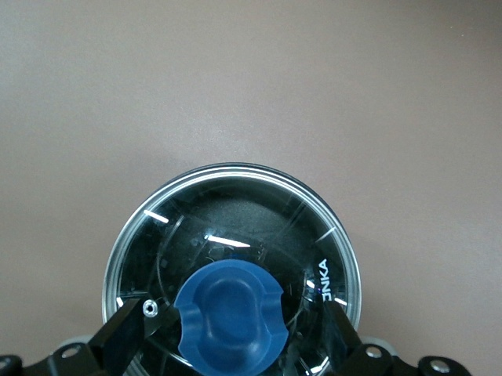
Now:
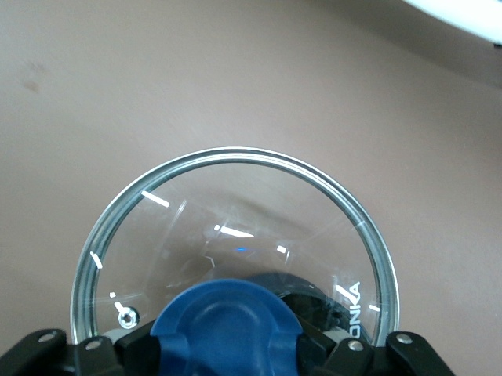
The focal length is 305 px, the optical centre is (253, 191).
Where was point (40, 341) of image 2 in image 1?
on the gripper
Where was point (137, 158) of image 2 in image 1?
[85, 54]
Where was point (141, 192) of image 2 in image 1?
moved
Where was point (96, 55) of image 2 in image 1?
out of view
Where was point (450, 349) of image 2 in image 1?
[454, 270]
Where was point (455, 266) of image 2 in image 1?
[456, 173]
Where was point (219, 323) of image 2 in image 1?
moved
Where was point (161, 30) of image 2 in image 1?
out of view
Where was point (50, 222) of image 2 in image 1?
out of view
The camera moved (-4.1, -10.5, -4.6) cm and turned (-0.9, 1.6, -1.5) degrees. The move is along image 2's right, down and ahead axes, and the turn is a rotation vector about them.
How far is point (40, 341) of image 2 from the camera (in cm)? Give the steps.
Match in image 1: it moves with the camera, so can't triangulate
Depth by eye ≈ 9.8 cm
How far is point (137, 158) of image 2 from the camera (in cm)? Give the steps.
Match in image 1: (85, 54)
Lens distortion: small
With the camera's turn undone = (85, 54) rotated by (0.9, -1.6, 1.5) degrees = (76, 41)
Shift in y = 41 - 158 = -117 px
Pixels from centre = 41 - 191 = -150 px
Depth = (focal length · move down - pixels from centre · move ahead) / shift = (305 · (-10.5) - (-150) · (-4.6)) / (-117) = (-3202.5 - 690) / (-117) = -3892.5 / (-117) = 33.3 cm
